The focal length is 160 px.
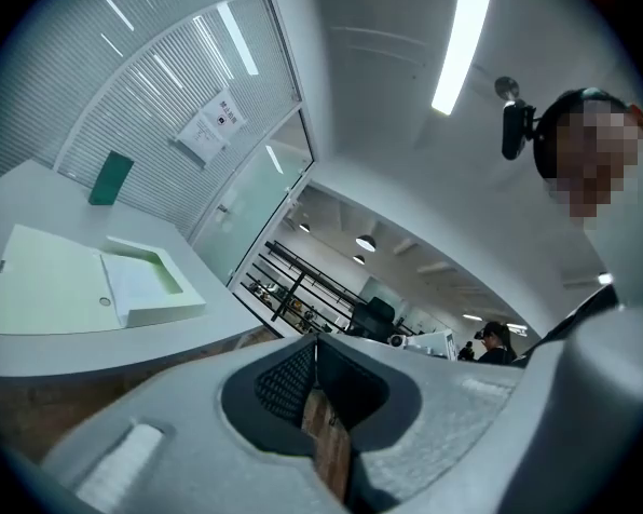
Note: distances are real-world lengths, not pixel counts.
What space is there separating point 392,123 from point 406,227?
5.049 feet

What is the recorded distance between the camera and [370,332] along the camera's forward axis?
4.956 ft

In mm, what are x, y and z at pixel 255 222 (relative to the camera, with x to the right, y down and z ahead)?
(-812, -417, 1887)

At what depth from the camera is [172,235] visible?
73.3cm

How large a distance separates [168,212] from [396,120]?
2.79 m

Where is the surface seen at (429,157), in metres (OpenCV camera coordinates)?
(1.646, -1.504, 1.969)

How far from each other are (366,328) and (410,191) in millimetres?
1833

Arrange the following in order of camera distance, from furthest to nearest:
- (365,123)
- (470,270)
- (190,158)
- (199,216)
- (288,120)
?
(365,123)
(470,270)
(288,120)
(199,216)
(190,158)

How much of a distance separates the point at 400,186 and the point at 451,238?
970 mm

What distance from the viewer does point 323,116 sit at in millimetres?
1506

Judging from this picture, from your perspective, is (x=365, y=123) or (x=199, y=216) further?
(x=365, y=123)

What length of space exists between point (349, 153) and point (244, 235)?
188.9 centimetres

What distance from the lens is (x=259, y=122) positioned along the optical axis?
3.302 feet

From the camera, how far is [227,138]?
888 millimetres

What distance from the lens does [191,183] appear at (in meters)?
0.88

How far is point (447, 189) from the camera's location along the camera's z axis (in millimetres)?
1904

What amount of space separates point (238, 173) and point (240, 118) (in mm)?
429

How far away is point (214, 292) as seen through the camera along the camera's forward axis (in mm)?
586

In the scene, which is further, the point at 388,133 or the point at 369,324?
the point at 388,133

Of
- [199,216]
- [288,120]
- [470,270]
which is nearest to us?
[199,216]

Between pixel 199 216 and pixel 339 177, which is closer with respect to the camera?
pixel 199 216

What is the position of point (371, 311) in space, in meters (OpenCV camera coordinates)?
(0.500, 0.545, 1.546)

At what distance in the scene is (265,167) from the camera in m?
1.53
